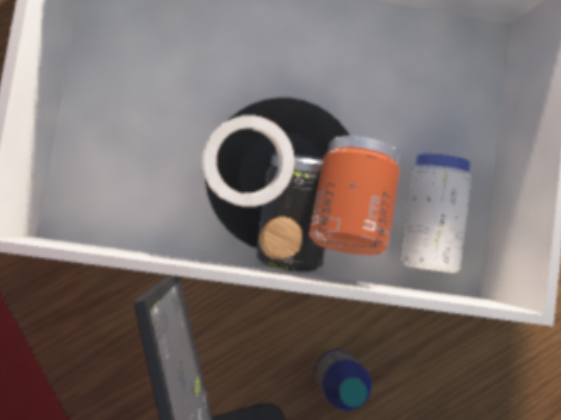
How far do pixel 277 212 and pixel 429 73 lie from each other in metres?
0.306

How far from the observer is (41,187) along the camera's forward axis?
986mm

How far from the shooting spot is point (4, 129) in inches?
31.19

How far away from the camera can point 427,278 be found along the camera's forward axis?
1.035 meters

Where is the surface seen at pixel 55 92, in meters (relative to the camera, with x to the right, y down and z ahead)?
(-0.278, -0.146, 0.972)

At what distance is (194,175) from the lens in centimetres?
101.8

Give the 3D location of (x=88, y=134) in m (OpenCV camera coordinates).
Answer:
(-0.245, -0.097, 1.010)

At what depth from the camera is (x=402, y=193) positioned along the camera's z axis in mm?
1036

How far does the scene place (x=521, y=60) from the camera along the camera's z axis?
99.3cm

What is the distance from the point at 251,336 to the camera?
3.346ft

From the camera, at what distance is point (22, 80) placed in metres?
0.826

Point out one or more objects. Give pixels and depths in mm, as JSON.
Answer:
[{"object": "bottle", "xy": [343, 380], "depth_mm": 903}, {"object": "jar", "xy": [436, 212], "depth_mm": 963}, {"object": "cylinder", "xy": [280, 237], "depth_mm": 886}]
